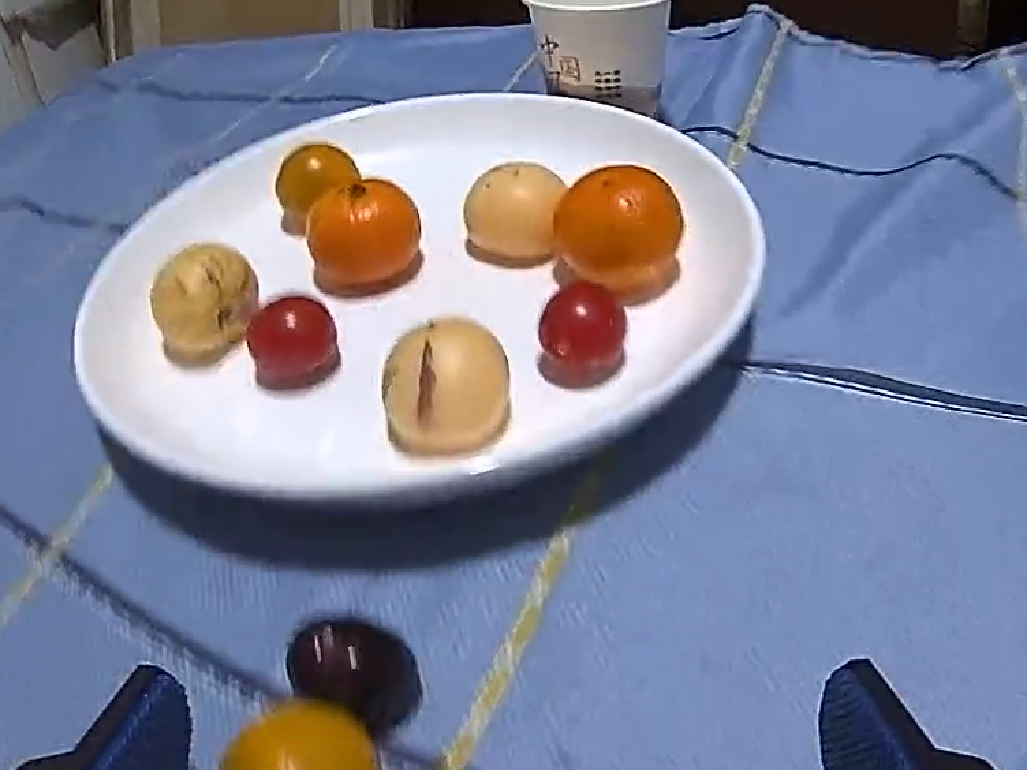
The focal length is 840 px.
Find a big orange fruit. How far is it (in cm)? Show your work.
Location: (620, 223)
Edges: (562, 199), (676, 250)
Size in pixels = sqrt((676 - 562)**2 + (250 - 199)**2) = 125 px
Real size ~ 4.5 cm
Distance from the camera = focal length * real size / size in pixels = 840 * 4.5 / 125 = 30.2 cm
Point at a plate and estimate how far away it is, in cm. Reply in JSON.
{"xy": [210, 426], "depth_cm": 27.9}
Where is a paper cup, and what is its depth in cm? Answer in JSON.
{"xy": [597, 25], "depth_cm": 34.5}
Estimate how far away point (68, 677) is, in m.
0.22
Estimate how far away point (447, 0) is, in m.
1.21
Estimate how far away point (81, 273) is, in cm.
38.2
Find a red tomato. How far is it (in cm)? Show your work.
Location: (294, 333)
Edges: (279, 298), (305, 384)
Size in pixels = sqrt((305 - 279)**2 + (384 - 298)**2) = 90 px
Real size ~ 3.1 cm
Distance from the camera = focal length * real size / size in pixels = 840 * 3.1 / 90 = 28.9 cm
